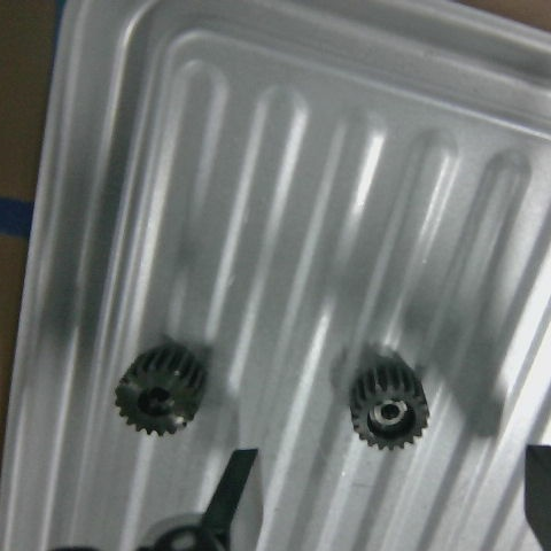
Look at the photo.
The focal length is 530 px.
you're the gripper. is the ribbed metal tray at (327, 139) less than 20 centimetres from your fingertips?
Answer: yep
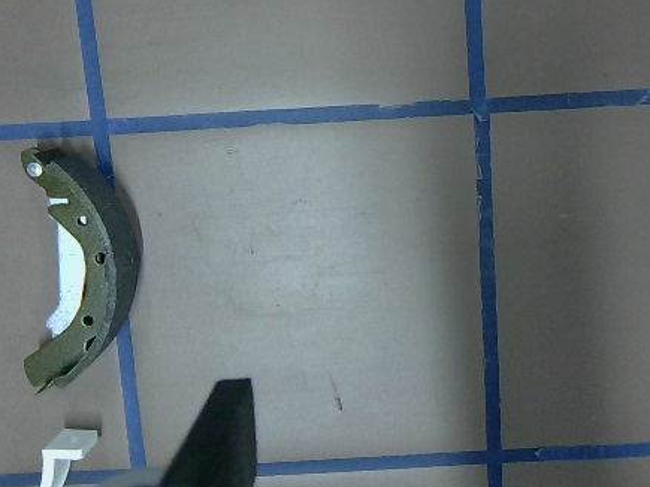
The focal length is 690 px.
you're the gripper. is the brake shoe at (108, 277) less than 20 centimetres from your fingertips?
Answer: nope
